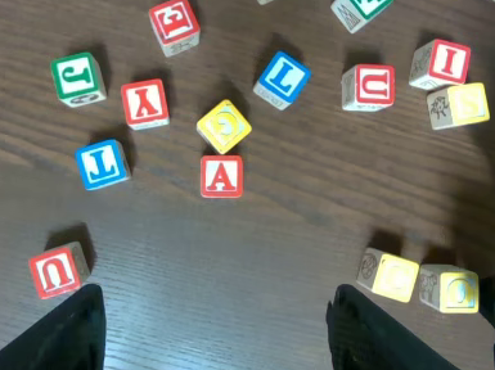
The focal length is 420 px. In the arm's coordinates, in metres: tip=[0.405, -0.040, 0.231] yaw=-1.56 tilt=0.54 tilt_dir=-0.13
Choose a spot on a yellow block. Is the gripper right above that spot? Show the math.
Yellow block: pixel (224, 127)
Going straight down, the gripper lands at: (187, 225)
Gap right in the picture ≈ 0.026 m
Gap up in the picture ≈ 0.074 m
Picture right, in the arm's axes = (cos(yaw), sin(yaw)) = (cos(-1.56), sin(-1.56)) = (0.011, -1.000)
Picture up, in the arm's axes = (-sin(yaw), cos(yaw)) = (1.000, 0.011)
Move = gap right · picture right + gap up · picture up = 0.026 · (0.011, -1.000) + 0.074 · (1.000, 0.011) = (0.074, -0.025) m
Goal = tip + move = (0.405, -0.040) + (0.074, -0.025) = (0.479, -0.065) m
Length of the move = √(0.074² + (-0.025)²) = 0.078 m
Lined up (within 0.02 m)? 0.078 ≥ 0.02, so no
